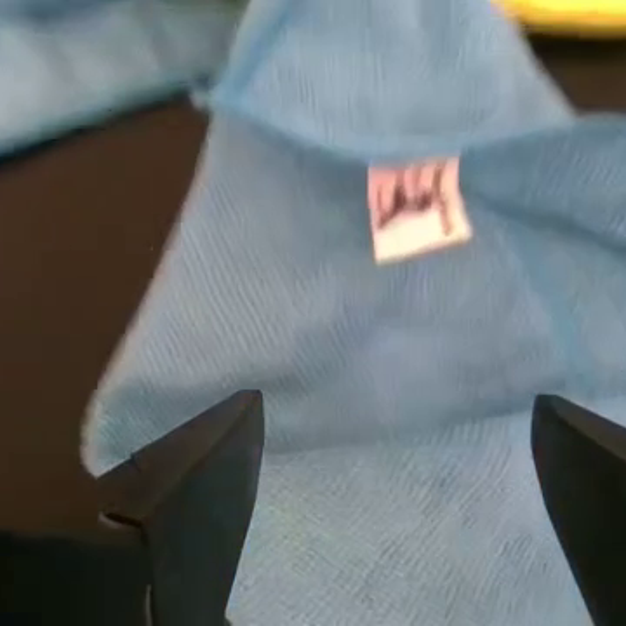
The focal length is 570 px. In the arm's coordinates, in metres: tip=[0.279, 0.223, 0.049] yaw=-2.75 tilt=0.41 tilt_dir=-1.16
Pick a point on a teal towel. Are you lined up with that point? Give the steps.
Teal towel: at (468, 331)
Going straight down, the gripper lands at: (389, 390)
Gap right in the image ≈ 0.023 m
Gap up in the image ≈ 0.017 m
Image right, in the arm's axes = (cos(yaw), sin(yaw)) = (cos(-2.75), sin(-2.75)) = (-0.924, -0.382)
Image up, in the arm's axes = (-sin(yaw), cos(yaw)) = (0.382, -0.924)
Move = gap right × image right + gap up × image up = 0.023 × (-0.924, -0.382) + 0.017 × (0.382, -0.924) = (-0.015, -0.024) m
Goal = tip + move = (0.279, 0.223) + (-0.015, -0.024) = (0.264, 0.199) m
Distance to move = √((-0.015)² + (-0.024)²) = 0.028 m
Lined up (within 0.02 m)? 0.028 ≥ 0.02, so no
